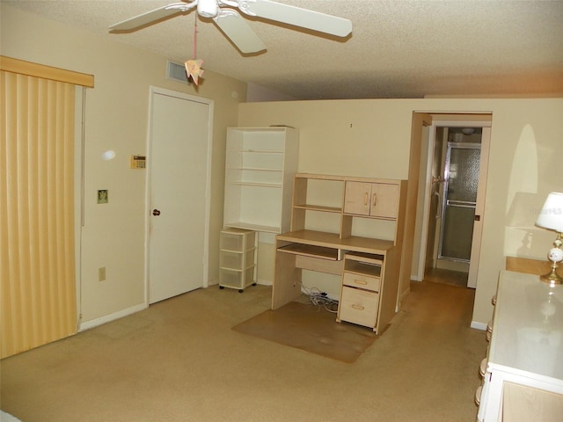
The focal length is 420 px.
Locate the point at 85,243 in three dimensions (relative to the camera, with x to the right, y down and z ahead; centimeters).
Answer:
(-165, 28, 356)

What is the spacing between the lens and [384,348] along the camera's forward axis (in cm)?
359

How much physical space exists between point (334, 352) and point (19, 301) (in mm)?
2450

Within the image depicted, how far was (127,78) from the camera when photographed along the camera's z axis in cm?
378

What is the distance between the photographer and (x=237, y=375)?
118 inches

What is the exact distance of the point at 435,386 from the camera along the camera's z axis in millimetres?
2986

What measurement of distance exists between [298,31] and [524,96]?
346 cm

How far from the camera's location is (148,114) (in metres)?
4.00

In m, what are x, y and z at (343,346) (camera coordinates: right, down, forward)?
(0.53, 1.15, 3.58)

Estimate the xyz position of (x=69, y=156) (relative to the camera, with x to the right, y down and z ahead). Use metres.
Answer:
(-1.68, -0.43, 3.33)

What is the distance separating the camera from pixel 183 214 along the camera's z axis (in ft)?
15.0

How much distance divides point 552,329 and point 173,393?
220 cm

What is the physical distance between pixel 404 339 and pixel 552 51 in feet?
8.65

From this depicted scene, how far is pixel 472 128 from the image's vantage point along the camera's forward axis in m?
6.12

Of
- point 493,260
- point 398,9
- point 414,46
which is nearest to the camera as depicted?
point 398,9

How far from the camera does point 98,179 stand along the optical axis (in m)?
3.60

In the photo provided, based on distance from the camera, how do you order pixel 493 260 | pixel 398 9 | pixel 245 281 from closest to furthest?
pixel 398 9 → pixel 493 260 → pixel 245 281

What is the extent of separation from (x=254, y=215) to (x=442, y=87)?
8.87ft

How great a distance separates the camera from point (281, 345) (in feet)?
11.6

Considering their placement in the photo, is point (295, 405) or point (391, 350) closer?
point (295, 405)

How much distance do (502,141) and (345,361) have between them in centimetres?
244

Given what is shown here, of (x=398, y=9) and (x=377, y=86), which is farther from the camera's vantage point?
(x=377, y=86)

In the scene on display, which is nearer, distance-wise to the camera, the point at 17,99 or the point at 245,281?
the point at 17,99
